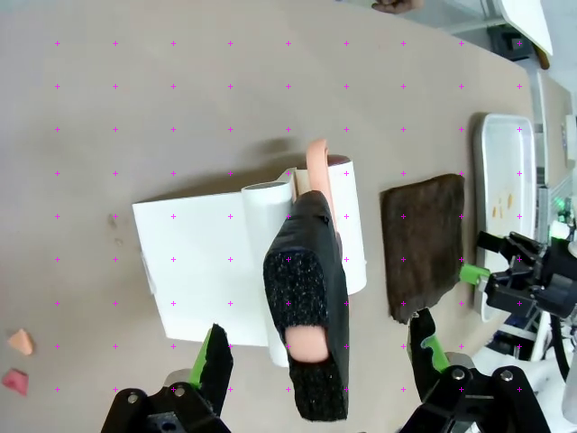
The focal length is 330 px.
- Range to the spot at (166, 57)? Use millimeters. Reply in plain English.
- 201 mm from the camera.
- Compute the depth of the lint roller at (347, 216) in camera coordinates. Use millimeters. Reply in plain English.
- About 230 mm.
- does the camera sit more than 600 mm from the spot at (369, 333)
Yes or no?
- No
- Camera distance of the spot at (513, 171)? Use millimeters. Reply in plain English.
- It's roughly 548 mm from the lens.
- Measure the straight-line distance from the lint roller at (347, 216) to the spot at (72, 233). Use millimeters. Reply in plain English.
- Straight line: 190 mm.
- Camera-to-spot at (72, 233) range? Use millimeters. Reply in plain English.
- Depth: 183 mm.
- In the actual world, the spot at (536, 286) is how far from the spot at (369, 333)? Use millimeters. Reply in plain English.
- Estimated: 212 mm.
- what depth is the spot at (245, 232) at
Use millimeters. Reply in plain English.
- Roughly 185 mm.
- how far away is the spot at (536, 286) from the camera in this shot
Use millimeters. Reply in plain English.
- The depth is 303 mm.
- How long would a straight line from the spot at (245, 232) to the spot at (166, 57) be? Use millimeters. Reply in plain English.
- That's roughly 138 mm.
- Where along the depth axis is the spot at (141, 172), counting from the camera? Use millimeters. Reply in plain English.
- I'd say 204 mm.
